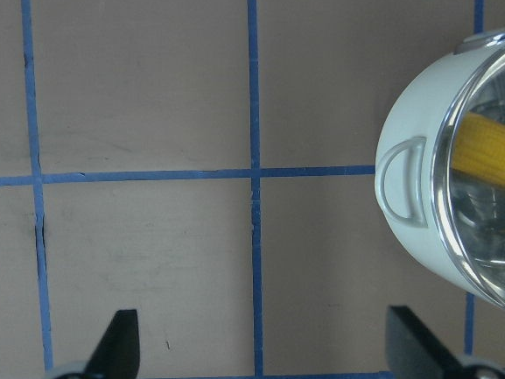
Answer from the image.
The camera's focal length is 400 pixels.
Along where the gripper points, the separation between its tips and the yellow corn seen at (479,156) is 0.19 meters.
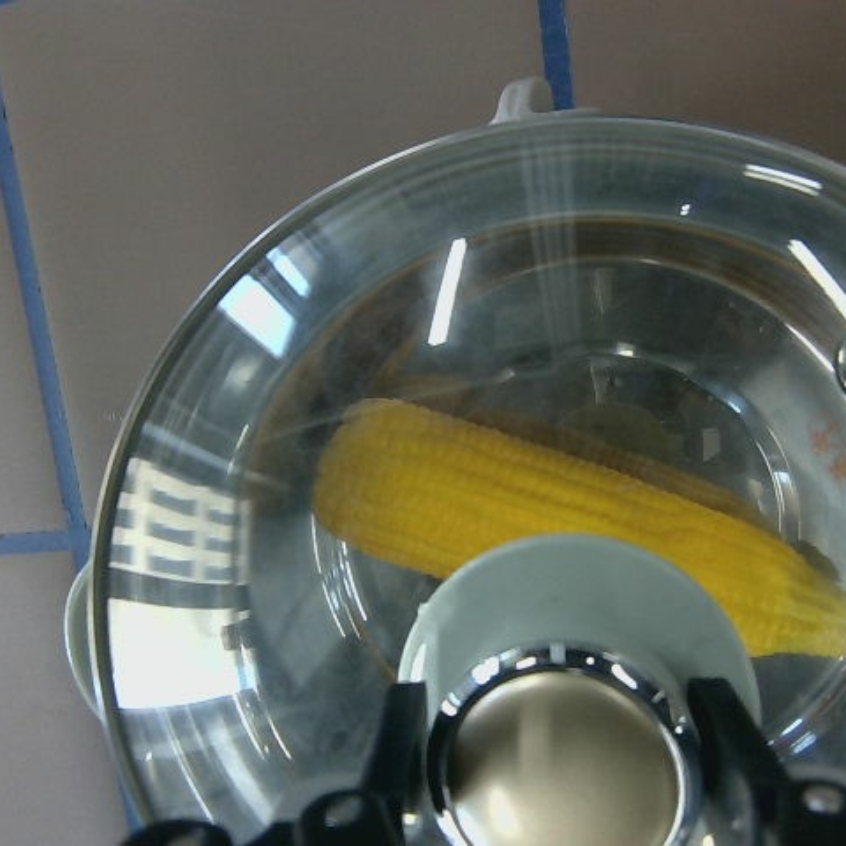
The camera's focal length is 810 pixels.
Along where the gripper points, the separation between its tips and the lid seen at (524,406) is 0.11 meters.
